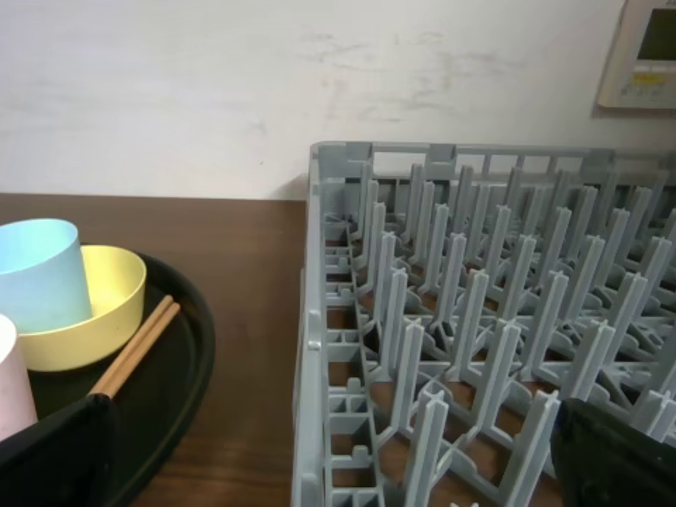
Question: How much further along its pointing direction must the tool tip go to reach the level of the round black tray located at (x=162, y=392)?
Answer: 171 millimeters.

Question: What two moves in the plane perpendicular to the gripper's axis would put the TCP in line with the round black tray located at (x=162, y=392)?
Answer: 117 millimeters to the left, then 145 millimeters down.

